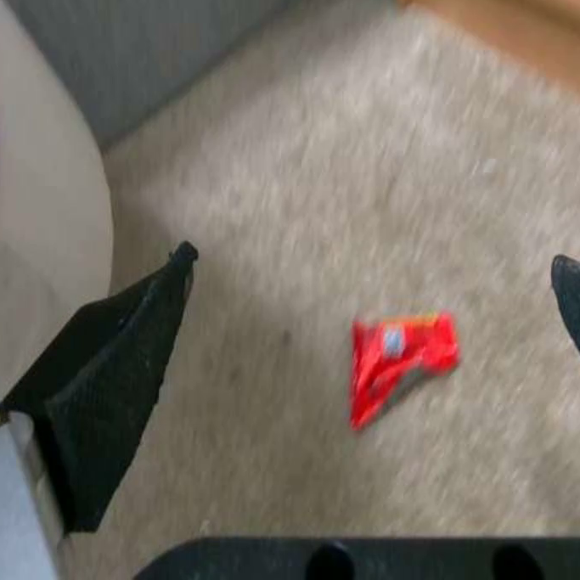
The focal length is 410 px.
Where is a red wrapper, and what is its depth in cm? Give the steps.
Location: (397, 361)
Edge pixels: (351, 376), (456, 364)
Size in pixels = √((456 - 351)² + (376 - 364)²) = 106 px
Actual size ≈ 6.7 cm
Depth = focal length · actual size / size in pixels = 410 · 6.7 / 106 = 25.9 cm
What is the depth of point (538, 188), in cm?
32.8
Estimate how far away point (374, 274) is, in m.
0.303
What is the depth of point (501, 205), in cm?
32.4
